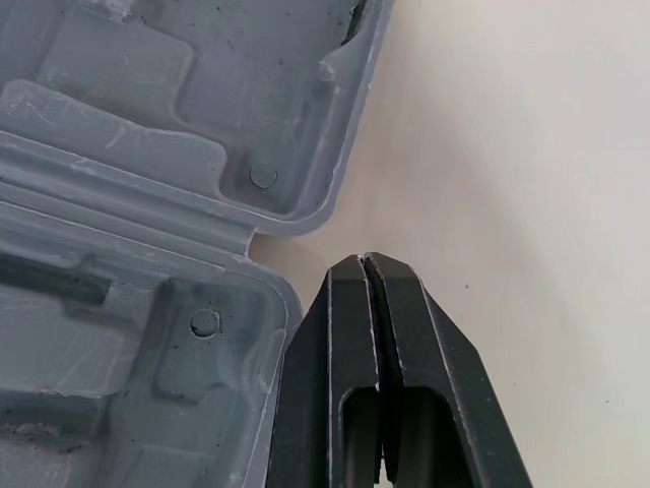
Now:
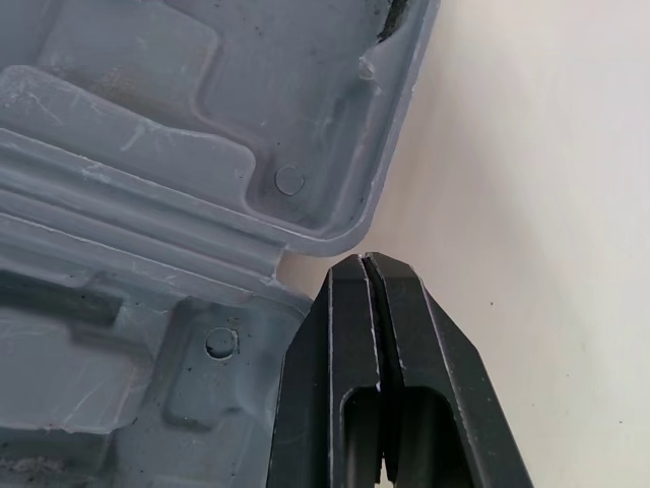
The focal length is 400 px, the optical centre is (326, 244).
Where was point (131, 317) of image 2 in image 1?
[118, 296]
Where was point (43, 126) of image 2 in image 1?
[38, 129]
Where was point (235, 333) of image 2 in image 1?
[217, 315]
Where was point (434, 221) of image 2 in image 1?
[401, 207]
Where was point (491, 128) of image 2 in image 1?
[454, 121]
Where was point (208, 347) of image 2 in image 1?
[193, 327]
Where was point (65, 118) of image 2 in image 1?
[57, 122]
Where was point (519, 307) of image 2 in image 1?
[492, 288]
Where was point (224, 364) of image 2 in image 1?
[208, 342]
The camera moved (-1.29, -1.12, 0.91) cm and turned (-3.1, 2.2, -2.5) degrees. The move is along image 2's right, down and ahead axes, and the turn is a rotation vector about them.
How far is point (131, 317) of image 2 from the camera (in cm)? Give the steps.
In image 1: (118, 296)
Lens distortion: small
Corrected for the turn = (118, 296) rotated by (3.1, -2.2, 2.5) degrees = (98, 265)
Parallax in y = 265 - 317 = -52 px
Pixels from centre = 265 - 244 = 21 px
Depth = (focal length × move down - pixels from centre × move ahead) / parallax = (400 × (-1.12) - 21 × 0.91) / (-52) = (-448 - 19.11) / (-52) = -467.11 / (-52) = 9.0 cm
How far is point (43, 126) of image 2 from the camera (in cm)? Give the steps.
In image 1: (38, 129)
Lens distortion: small
Corrected for the turn = (38, 129) rotated by (3.1, -2.2, 2.5) degrees = (14, 88)
Parallax in y = 88 - 126 = -38 px
Pixels from centre = 88 - 244 = -156 px
Depth = (focal length × move down - pixels from centre × move ahead) / parallax = (400 × (-1.12) - (-156) × 0.91) / (-38) = (-448 - (-141.96)) / (-38) = -306.04 / (-38) = 8.1 cm
